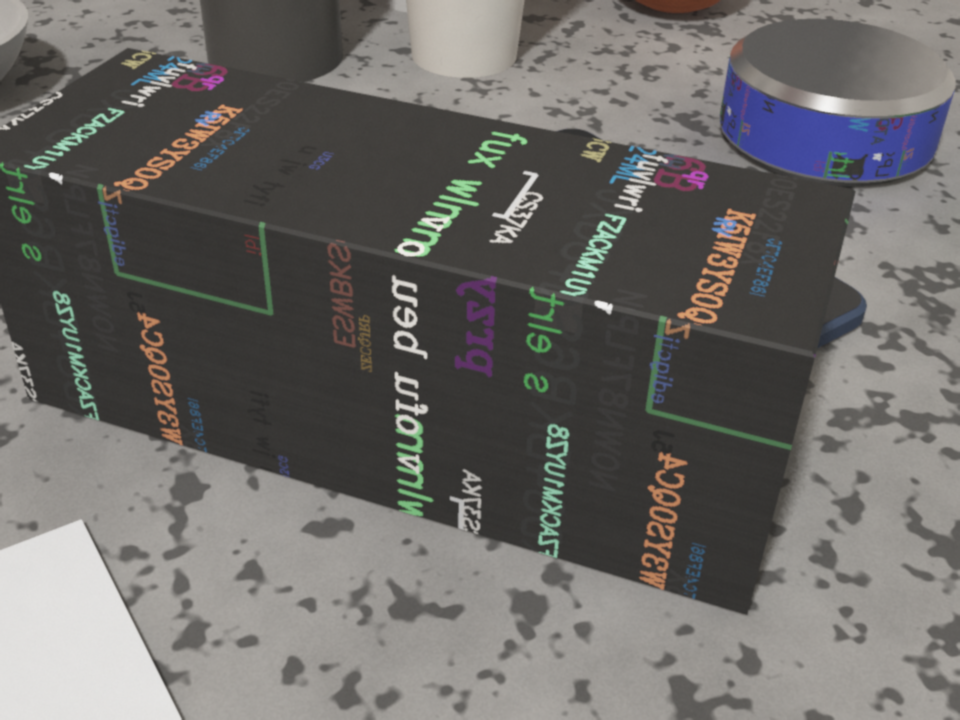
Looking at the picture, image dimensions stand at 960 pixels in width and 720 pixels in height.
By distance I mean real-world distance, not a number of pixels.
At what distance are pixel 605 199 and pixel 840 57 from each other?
0.725ft

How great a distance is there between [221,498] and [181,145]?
90 millimetres

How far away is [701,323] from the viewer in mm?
225

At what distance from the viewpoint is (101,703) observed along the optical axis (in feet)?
0.791

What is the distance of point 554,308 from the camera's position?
0.234 meters

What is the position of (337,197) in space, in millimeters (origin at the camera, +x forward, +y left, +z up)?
(260, 33, 37)

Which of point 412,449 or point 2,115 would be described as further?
point 2,115

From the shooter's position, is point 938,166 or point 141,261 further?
point 938,166

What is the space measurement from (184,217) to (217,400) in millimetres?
54

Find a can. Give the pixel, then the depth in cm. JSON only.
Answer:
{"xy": [835, 101], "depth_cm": 40.8}

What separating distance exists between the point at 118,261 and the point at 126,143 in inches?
1.16

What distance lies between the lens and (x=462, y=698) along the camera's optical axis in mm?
247

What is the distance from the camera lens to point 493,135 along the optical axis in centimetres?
28.6

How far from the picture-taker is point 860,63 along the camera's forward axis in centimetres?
43.3

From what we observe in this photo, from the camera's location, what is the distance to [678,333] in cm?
22.7

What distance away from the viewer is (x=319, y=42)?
48.5 centimetres

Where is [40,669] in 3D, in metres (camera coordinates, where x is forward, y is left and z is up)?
(0.248, 0.096, -0.067)

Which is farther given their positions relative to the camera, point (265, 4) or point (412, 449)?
point (265, 4)
